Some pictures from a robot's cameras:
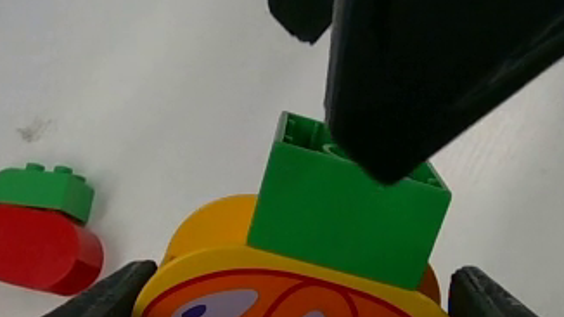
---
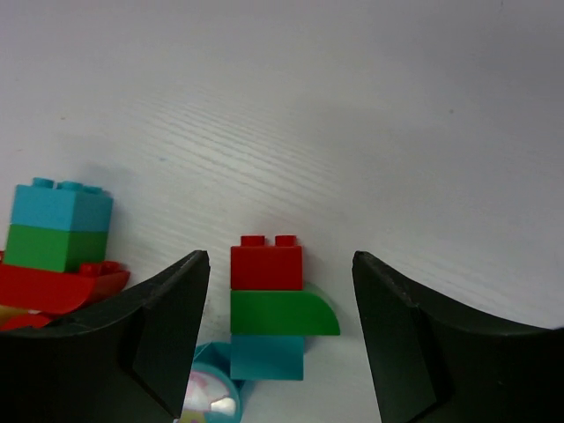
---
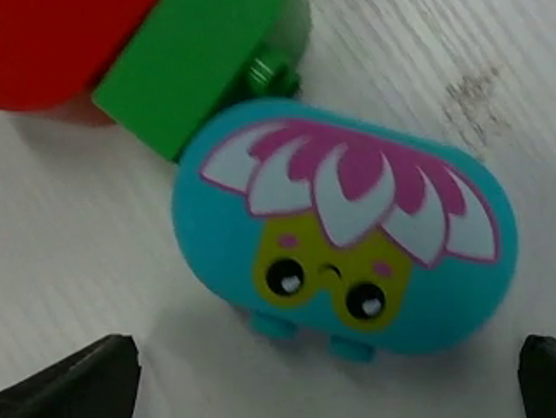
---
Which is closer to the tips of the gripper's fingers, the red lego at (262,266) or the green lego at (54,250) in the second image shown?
the red lego
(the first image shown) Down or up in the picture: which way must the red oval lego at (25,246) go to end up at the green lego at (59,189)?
up
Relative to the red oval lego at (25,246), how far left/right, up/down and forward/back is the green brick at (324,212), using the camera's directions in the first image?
right: 5.9 in, up: 0.8 in, back: 8.7 in
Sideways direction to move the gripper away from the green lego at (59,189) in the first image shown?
right
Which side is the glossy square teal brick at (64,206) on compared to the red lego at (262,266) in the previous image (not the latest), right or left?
left
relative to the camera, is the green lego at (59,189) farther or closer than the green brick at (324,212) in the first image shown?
farther
